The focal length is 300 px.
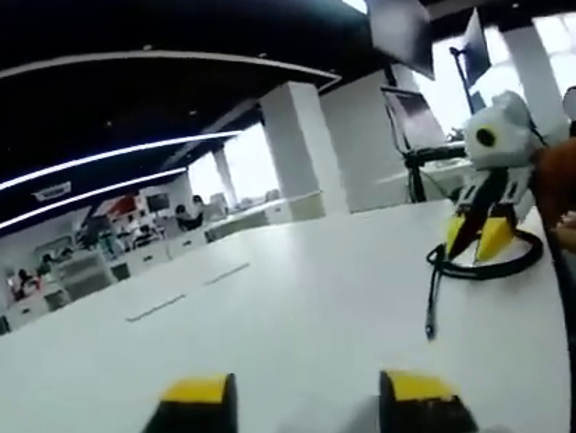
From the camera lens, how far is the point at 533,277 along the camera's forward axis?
21.0cm

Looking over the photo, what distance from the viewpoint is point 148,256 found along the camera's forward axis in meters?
2.343

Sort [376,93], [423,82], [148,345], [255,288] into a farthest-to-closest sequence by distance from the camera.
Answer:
[376,93], [423,82], [255,288], [148,345]

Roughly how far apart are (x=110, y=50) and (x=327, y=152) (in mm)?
3732

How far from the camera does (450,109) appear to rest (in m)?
4.015

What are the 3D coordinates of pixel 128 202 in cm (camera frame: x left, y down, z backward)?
(352.1, -36.0, -579.1)

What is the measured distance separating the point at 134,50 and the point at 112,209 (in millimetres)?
4281

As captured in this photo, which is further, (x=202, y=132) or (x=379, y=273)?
(x=202, y=132)

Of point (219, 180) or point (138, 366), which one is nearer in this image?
point (138, 366)

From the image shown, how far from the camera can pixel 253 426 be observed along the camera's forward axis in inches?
6.20

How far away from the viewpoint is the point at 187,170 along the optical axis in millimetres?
6333

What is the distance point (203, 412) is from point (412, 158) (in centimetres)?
95.4

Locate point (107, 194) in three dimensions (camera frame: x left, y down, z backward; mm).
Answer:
(4139, -580, -5802)

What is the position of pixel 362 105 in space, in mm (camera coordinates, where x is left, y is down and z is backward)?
(-1376, -2124, -5136)

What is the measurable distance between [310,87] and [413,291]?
5.224 metres

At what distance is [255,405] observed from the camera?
7.10 inches

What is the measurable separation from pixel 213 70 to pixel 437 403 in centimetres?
432.7

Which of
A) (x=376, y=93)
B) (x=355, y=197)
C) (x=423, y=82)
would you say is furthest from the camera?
(x=355, y=197)

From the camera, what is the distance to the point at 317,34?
349.6 centimetres

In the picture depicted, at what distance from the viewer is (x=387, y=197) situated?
5.242m

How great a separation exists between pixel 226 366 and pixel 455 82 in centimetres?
503.1

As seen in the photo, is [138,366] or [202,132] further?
[202,132]

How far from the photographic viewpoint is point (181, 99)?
419.0 centimetres
